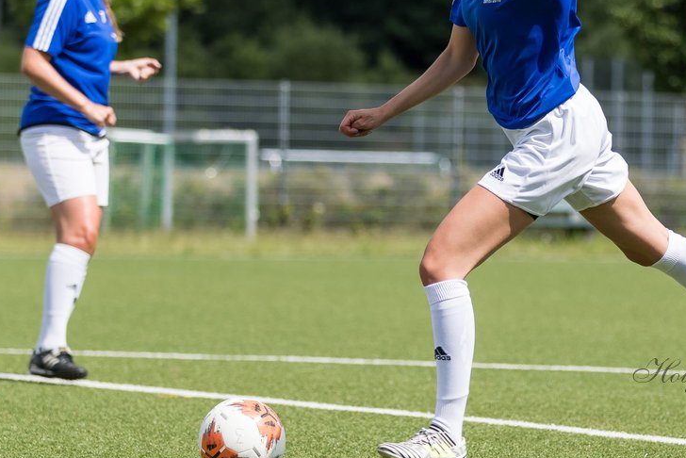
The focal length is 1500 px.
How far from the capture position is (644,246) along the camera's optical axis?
513 cm

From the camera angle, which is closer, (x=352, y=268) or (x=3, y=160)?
(x=352, y=268)

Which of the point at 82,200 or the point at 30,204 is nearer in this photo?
the point at 82,200

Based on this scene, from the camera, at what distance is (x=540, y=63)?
4.91 m

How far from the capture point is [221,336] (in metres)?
9.22

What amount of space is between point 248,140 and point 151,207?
161 cm

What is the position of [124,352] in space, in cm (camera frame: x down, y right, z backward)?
(68, -119, -831)

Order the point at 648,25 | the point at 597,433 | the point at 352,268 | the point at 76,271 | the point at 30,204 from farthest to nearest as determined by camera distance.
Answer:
the point at 648,25 > the point at 30,204 > the point at 352,268 > the point at 76,271 > the point at 597,433

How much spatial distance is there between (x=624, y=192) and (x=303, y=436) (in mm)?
1532

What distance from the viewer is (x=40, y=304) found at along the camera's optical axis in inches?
449

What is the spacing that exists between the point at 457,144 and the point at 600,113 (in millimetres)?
17615

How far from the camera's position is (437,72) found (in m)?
5.34

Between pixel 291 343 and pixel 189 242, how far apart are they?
10567mm

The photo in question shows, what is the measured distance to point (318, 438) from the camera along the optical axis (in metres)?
5.61

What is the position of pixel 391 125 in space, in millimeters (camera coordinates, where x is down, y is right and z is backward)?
(-1726, 811, -24987)

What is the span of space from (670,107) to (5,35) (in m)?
50.3

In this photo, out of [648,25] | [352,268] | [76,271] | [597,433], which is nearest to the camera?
[597,433]

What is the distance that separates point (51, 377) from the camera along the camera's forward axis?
7120 mm

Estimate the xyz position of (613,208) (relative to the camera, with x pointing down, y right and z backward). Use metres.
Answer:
(-0.07, 0.92, -5.07)

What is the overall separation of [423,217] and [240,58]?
33.6m

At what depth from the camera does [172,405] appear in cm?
635

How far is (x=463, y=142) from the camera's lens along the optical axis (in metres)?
22.5

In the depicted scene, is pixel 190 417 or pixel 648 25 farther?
pixel 648 25
